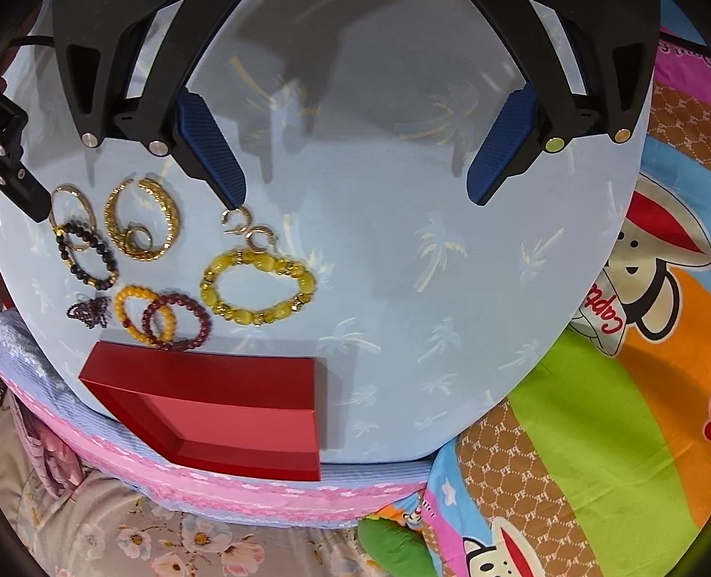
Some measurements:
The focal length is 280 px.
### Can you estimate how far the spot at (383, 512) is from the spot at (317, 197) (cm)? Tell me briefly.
Approximately 85.2 centimetres.

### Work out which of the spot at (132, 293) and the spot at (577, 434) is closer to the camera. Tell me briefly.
The spot at (132, 293), it seems.

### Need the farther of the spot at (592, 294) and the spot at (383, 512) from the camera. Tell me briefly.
The spot at (383, 512) sits farther back.

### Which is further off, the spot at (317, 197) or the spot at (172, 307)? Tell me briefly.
The spot at (172, 307) lies farther out.

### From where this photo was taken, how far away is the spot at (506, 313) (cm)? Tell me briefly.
Estimated at 21.3 centimetres.

